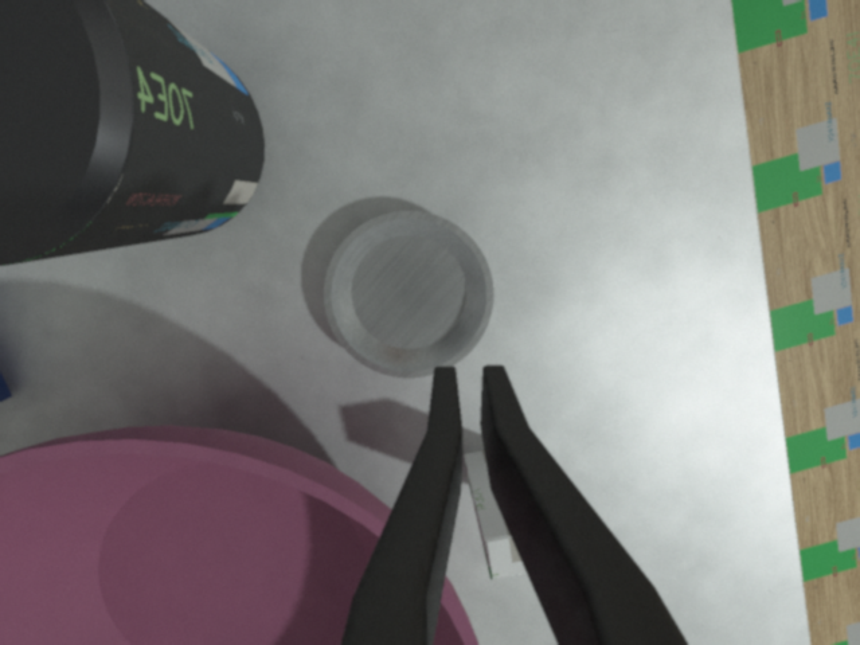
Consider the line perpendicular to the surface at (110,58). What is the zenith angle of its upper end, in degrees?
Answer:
45°
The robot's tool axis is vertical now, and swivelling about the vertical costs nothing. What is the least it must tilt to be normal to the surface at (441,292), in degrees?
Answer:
0°
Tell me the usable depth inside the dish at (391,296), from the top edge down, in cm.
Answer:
0.9 centimeters
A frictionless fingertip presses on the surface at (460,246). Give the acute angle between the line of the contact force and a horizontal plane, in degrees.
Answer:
39°
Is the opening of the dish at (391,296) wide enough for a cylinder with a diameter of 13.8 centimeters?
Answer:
No
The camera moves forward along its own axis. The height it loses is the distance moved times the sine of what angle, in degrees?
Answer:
76°
